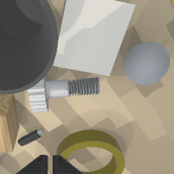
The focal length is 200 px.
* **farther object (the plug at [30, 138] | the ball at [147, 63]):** the plug
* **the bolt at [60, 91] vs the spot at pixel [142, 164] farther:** the spot at pixel [142, 164]
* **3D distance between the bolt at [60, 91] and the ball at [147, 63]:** 3.4 in
